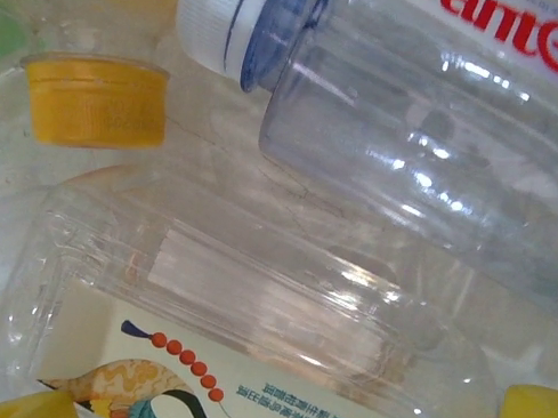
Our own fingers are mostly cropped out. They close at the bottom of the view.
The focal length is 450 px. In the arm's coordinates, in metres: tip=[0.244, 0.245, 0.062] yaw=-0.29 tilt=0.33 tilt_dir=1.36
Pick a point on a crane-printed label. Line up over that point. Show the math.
Crane-printed label: pixel (252, 368)
Where the gripper would land: (287, 411)
Gap right in the image ~ -0.006 m
Gap up in the image ~ 0.013 m
Image right, in the arm's axes = (cos(yaw), sin(yaw)) = (cos(-0.29), sin(-0.29)) = (0.958, -0.286)
Image up, in the arm's axes = (-sin(yaw), cos(yaw)) = (0.286, 0.958)
Move = gap right * image right + gap up * image up = -0.006 * (0.958, -0.286) + 0.013 * (0.286, 0.958) = (-0.002, 0.014) m
Goal = tip + move = (0.244, 0.245) + (-0.002, 0.014) = (0.242, 0.259) m
Distance to move = sqrt((-0.002)**2 + 0.014**2) = 0.014 m
Already lined up (within 0.02 m)? 0.014 < 0.02, so yes
